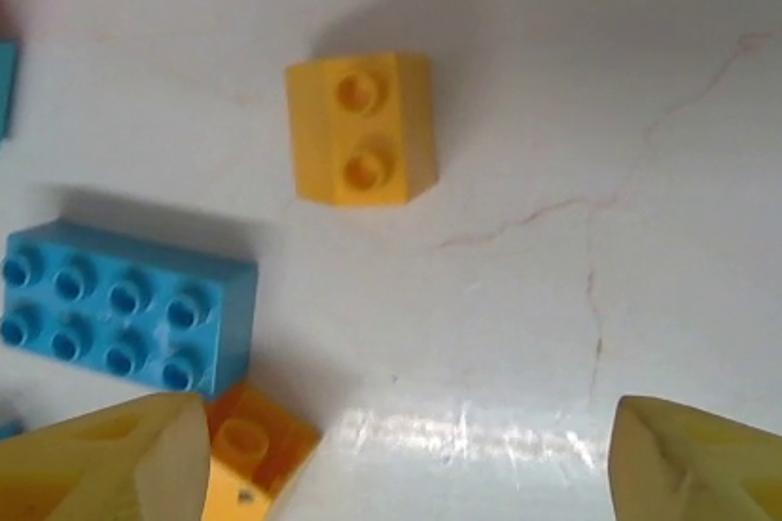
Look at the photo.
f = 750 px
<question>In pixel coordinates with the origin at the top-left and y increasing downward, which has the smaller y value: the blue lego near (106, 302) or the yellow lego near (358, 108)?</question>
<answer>The yellow lego.</answer>
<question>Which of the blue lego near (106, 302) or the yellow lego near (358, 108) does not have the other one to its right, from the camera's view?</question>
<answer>The yellow lego.</answer>
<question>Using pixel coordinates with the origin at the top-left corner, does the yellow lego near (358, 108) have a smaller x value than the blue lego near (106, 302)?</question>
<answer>No.</answer>
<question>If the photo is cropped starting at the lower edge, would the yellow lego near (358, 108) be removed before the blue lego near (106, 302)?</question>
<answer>No.</answer>
